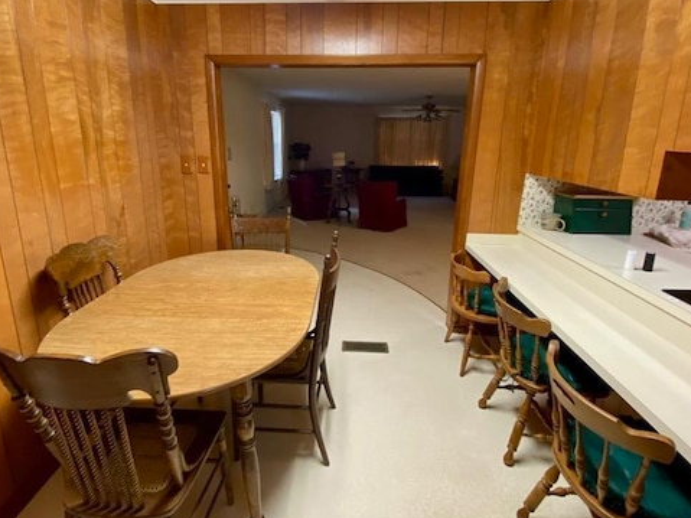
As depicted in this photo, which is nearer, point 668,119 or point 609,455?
point 609,455

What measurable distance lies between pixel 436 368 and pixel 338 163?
6.78 meters

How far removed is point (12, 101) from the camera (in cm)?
142

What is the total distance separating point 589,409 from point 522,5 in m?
2.32

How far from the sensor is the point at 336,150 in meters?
9.35

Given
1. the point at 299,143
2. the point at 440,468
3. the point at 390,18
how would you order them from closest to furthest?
the point at 440,468
the point at 390,18
the point at 299,143

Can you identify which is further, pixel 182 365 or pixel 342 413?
pixel 342 413

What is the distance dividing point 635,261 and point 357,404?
157 centimetres

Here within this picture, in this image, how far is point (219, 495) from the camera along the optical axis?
1684 mm

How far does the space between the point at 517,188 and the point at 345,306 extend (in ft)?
5.39

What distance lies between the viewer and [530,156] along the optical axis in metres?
2.55

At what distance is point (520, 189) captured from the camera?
2656mm

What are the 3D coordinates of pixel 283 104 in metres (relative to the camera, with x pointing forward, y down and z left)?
(8.08, -3.35, 1.35)

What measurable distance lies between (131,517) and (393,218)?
205 inches

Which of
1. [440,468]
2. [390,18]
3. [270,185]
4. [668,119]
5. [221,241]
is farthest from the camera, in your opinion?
[270,185]

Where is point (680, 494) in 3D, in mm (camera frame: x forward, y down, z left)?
(1211, 662, -952)

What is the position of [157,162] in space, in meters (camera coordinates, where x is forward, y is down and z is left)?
(2.55, -0.66, 1.28)

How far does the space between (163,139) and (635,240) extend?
120 inches

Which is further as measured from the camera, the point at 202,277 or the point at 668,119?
the point at 202,277

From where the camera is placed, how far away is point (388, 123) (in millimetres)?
9135

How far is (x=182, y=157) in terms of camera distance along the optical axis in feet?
8.55

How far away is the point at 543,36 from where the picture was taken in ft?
7.64

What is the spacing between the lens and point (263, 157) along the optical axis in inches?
251
